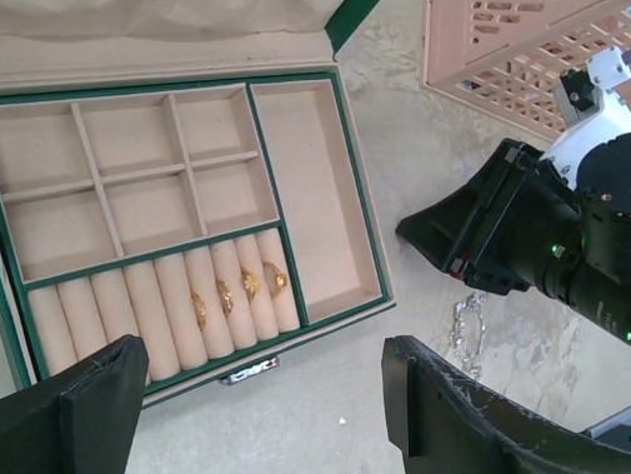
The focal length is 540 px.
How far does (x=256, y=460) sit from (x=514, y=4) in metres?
0.388

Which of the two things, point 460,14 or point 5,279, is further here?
point 460,14

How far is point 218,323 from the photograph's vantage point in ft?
0.964

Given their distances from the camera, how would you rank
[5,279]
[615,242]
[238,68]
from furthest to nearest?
[238,68], [615,242], [5,279]

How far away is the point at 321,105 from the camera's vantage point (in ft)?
1.187

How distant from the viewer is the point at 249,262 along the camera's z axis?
0.309 m

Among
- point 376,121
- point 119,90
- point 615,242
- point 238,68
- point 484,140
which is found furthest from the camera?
point 484,140

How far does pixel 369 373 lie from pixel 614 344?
0.370m

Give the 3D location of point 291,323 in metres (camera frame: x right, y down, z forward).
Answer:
(-0.015, 0.052, 0.320)

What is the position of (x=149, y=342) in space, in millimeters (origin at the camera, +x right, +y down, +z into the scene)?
(-86, 54, 273)

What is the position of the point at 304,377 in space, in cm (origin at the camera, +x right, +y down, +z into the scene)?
(-0.9, 10.1, 38.6)

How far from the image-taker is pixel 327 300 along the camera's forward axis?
1.163 ft

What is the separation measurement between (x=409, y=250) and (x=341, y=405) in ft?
0.464

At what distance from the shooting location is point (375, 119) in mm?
454

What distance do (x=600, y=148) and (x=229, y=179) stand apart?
0.199 metres

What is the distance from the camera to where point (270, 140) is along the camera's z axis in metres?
0.344

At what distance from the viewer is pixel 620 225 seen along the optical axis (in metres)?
0.245

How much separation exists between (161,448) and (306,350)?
120 millimetres

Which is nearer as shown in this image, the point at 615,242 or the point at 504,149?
the point at 615,242

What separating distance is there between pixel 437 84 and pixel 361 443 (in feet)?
1.029

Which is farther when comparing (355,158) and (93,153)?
(355,158)

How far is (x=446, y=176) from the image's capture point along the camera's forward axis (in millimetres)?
496

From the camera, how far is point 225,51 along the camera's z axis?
1.020 ft
